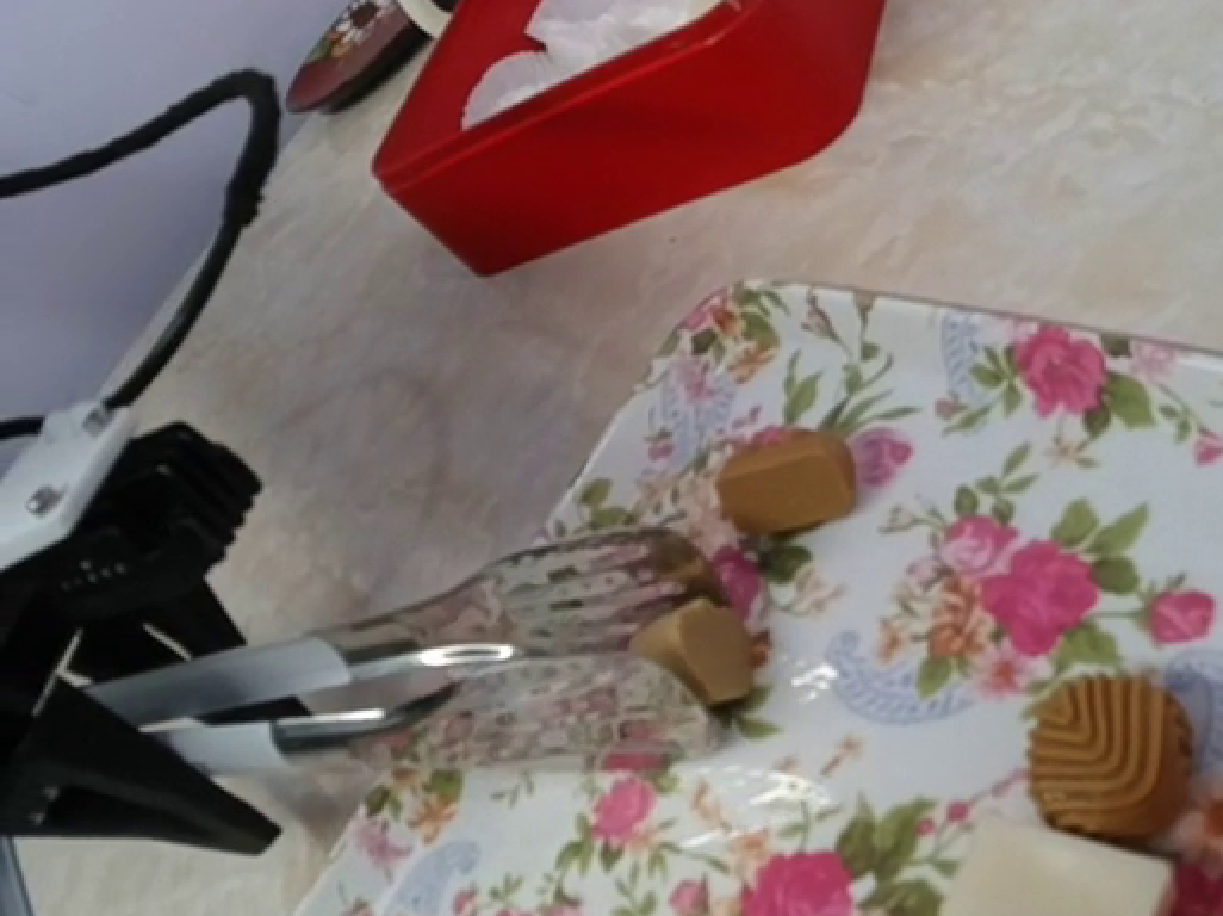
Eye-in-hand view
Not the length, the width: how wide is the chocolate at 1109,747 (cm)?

2.7 cm

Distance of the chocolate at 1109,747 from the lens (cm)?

19.7 cm

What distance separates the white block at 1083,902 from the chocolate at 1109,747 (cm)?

2.6 cm

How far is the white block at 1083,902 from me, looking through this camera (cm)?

18.8 cm

